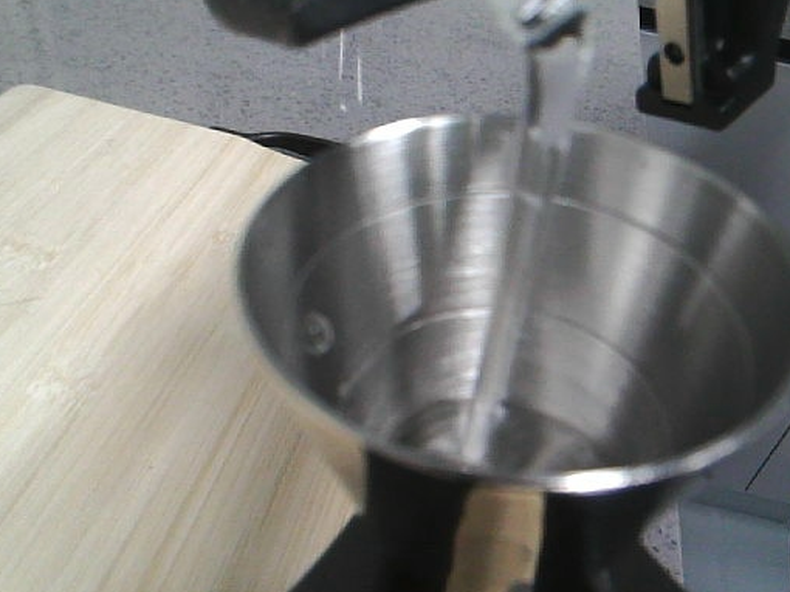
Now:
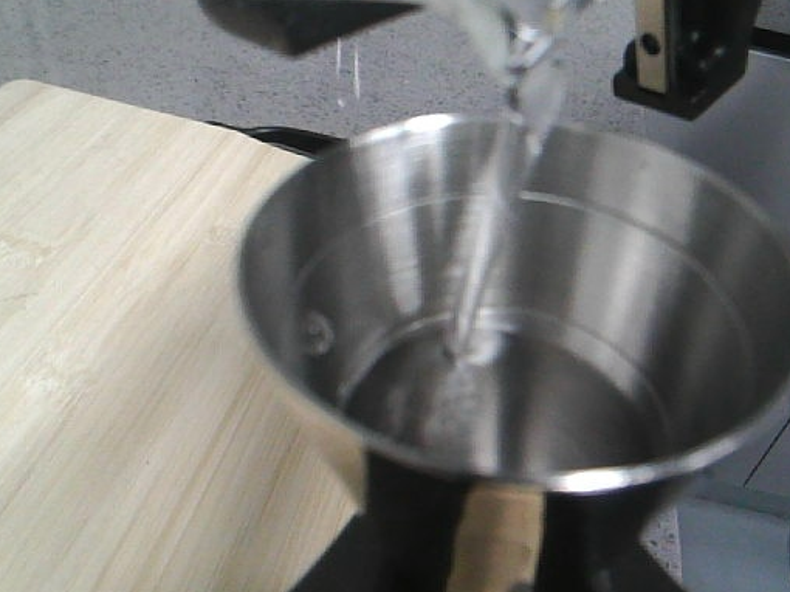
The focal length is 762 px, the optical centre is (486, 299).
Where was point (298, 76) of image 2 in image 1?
[301, 81]
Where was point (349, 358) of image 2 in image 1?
moved
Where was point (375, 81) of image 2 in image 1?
[378, 86]
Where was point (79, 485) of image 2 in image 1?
[83, 489]
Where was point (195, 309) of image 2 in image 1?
[199, 313]
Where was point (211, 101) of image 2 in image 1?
[215, 106]
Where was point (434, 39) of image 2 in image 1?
[437, 45]
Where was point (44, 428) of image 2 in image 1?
[47, 432]
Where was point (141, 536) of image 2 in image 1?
[144, 541]
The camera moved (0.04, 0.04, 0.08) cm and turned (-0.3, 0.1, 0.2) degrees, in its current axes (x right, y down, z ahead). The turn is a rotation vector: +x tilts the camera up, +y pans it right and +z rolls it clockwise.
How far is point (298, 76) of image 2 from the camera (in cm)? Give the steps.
In image 1: (301, 81)
Lens distortion: small
Without the rotation = (301, 81) rotated by (0.3, -0.1, -0.2) degrees = (299, 77)
Disparity in x = 299 - 298 = 1 px, too small to triangulate
Estimated depth ≈ 42.9 cm
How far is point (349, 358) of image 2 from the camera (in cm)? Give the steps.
In image 1: it moved, so can't triangulate
Estimated depth ≈ 11.5 cm
